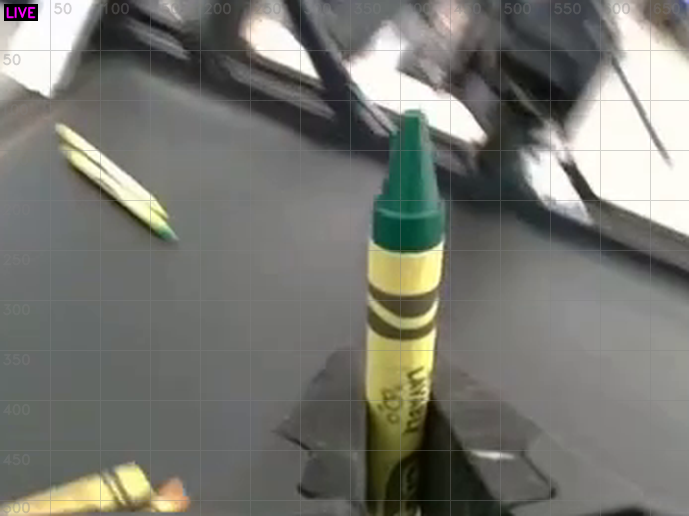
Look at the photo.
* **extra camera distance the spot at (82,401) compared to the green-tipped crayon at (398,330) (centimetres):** 21.1
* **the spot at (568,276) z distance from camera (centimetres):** 53.3
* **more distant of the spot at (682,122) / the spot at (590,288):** spot at (682,122)
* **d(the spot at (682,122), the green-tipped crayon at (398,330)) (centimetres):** 411.0
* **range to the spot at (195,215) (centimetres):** 42.6
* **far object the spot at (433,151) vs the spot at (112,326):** spot at (433,151)
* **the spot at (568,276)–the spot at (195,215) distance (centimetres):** 30.5
